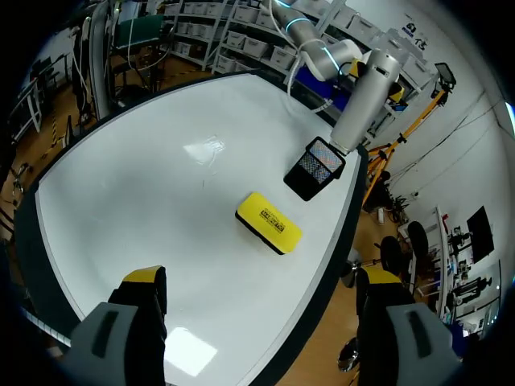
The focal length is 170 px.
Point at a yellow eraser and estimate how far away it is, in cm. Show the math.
Location: (260, 216)
Opposite edges: (244, 201), (294, 246)
Size in the image = √((294 - 244)² + (246 - 201)²) = 67 px
Physical size ≈ 10.9 cm
Depth = focal length × physical size / size in the image = 170 × 10.9 / 67 = 27.7 cm
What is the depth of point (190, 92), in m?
0.400
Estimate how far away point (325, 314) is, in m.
1.009
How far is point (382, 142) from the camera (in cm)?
173.7
